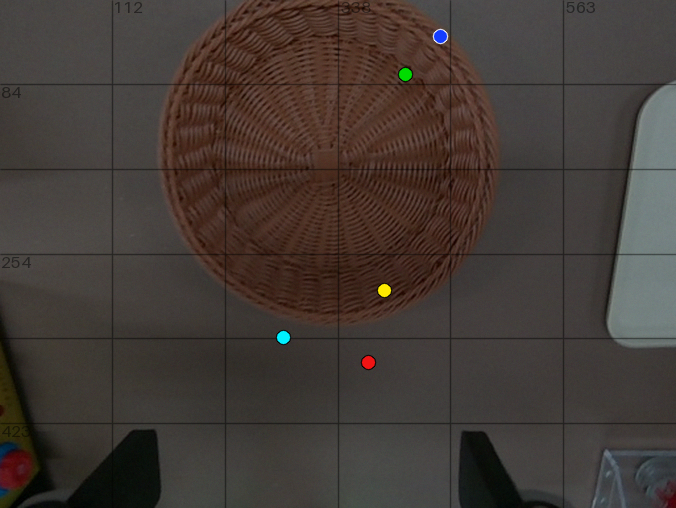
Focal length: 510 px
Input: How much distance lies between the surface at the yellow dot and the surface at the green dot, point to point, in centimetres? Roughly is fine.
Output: 20
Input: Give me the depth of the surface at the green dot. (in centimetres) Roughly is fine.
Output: 45
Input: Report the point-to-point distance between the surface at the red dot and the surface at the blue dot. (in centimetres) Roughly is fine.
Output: 34
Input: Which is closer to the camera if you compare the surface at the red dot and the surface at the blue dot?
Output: surface at the blue dot
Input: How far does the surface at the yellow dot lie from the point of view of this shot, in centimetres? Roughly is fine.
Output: 49
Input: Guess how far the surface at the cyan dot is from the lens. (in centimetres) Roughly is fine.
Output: 56
